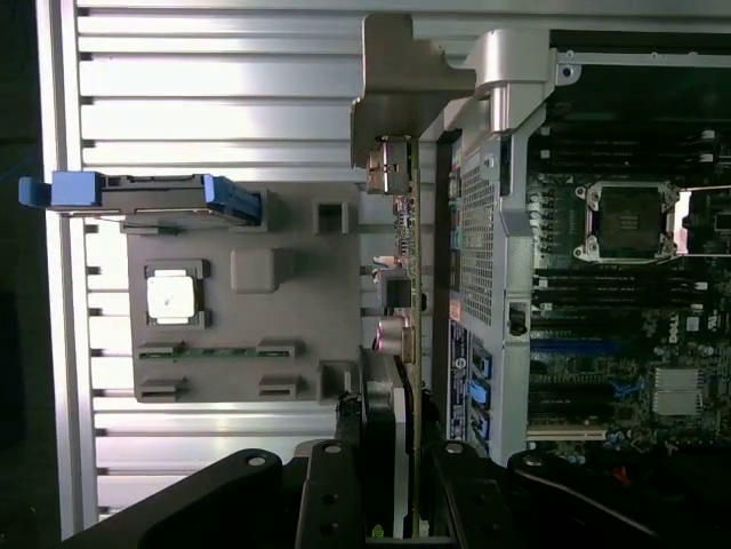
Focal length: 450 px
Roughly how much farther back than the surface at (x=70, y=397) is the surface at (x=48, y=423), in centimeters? 91.4 centimeters
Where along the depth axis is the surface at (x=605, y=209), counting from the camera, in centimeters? 41.2 centimeters
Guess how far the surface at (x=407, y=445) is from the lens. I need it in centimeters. 12.7 centimeters
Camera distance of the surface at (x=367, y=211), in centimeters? 43.1 centimeters
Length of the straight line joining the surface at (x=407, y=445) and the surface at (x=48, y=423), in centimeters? 161.7 centimeters
